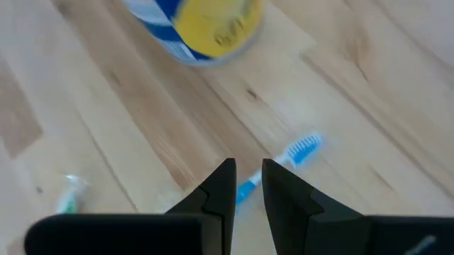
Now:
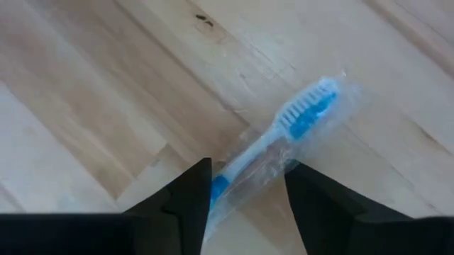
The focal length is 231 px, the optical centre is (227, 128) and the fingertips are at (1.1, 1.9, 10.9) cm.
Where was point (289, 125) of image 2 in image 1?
[293, 155]
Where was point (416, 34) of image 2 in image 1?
[369, 113]
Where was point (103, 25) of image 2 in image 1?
[194, 91]
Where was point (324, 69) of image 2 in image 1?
[316, 126]
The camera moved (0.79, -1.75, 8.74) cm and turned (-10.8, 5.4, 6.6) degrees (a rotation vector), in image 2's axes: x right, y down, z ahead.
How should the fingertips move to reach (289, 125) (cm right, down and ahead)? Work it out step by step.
In image 1: (293, 155)
Lens distortion: small
With the camera's turn undone = (293, 155) rotated by (10.8, -5.4, -6.6) degrees = (270, 105)
Shift in y = 105 − 125 = -20 px
Pixels from centre = 105 − 128 = -23 px
Depth = (focal length × move down − pixels from centre × move ahead) / shift = (231 × (-1.75) − (-23) × 8.74) / (-20) = (-404.25 − (-201.02)) / (-20) = -203.23 / (-20) = 10.2 cm
Right of the camera = (x − centre x) × depth / focal length = (289 − 227) × 10.2 / 231 = 2.7 cm
Down from the camera = (y − centre y) × depth / focal length = (125 − 128) × 10.2 / 231 = -0.1 cm
Offset = (right, down, depth) − fingertips = (2.7, -0.1, 10.2) − (1.1, 1.9, 10.9) = (1.6, -2.0, -0.7) cm
Between the fingers? no
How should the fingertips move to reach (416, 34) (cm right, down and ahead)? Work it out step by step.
In image 1: (369, 113)
Lens distortion: small
With the camera's turn undone = (369, 113) rotated by (10.8, -5.4, -6.6) degrees = (340, 55)
Shift in x = 340 − 416 = -76 px
Pixels from centre = 340 − 227 = 113 px
Depth = (focal length × move right − pixels from centre × move ahead) / shift = (231 × 0.79 − 113 × 8.74) / (-76) = (182.49 − 987.62) / (-76) = -805.13 / (-76) = 10.6 cm
Right of the camera ≈ 8.8 cm
Down from the camera ≈ -4.4 cm
Offset = (right, down, depth) − fingertips = (8.8, -4.4, 10.6) − (1.1, 1.9, 10.9) = (7.7, -6.3, -0.3) cm
Between the fingers? no
